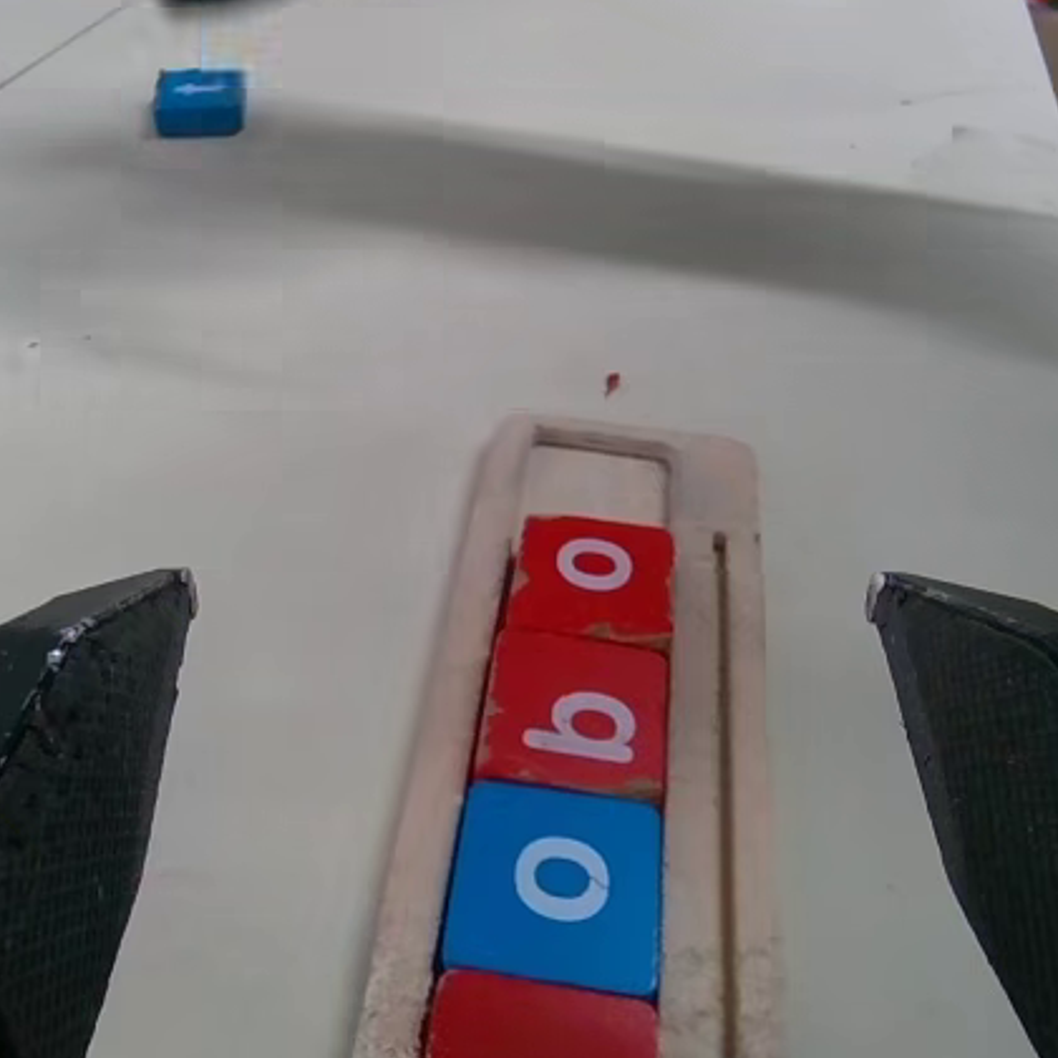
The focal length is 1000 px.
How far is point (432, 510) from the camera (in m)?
0.220
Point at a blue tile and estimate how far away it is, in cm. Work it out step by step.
Position in the image: (200, 99)
Endpoints: (152, 103), (245, 103)
Apparent span = 245 − 152 = 93 px
Real span ≈ 3.2 cm
Depth = focal length × real span ÷ apparent span = 1000 × 3.2 ÷ 93 = 34.4 cm
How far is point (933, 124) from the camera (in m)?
0.374
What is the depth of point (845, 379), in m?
0.254
